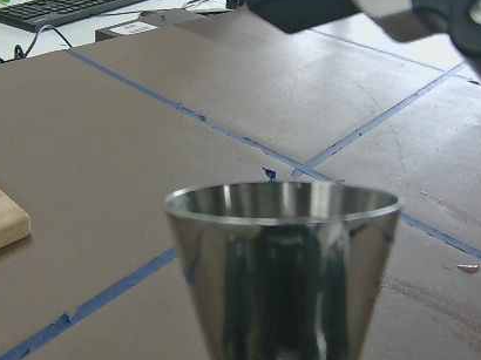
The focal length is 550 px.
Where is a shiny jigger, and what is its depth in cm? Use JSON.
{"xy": [283, 259], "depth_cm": 17.4}
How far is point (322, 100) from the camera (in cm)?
68.3
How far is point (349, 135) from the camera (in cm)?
60.4
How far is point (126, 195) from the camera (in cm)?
46.3
